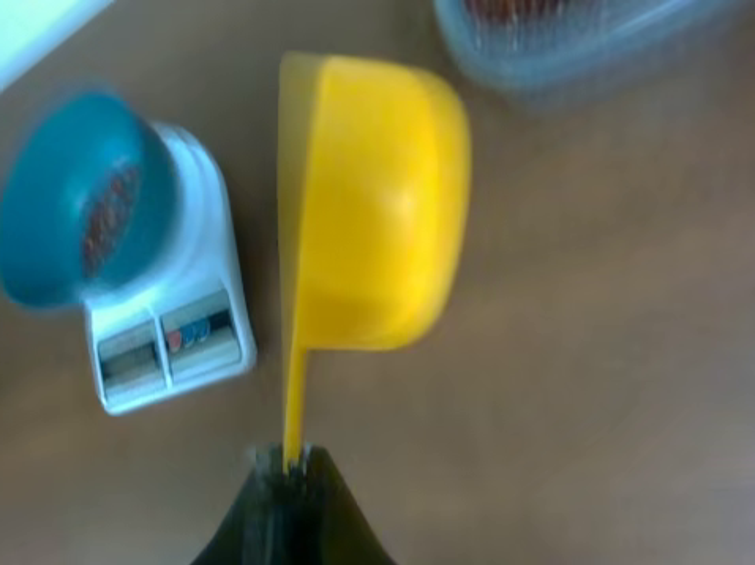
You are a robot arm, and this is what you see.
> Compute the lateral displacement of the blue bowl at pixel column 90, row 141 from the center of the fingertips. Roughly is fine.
Left by 18cm
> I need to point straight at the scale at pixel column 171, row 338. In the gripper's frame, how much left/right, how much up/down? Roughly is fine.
Left by 10cm, down by 13cm
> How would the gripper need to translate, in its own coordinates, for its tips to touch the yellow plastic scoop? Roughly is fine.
Right by 1cm, up by 5cm, forward by 3cm
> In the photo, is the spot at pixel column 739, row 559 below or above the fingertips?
Below
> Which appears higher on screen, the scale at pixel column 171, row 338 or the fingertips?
The scale at pixel column 171, row 338
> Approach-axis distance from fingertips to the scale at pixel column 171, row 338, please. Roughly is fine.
27cm
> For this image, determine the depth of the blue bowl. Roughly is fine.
43cm
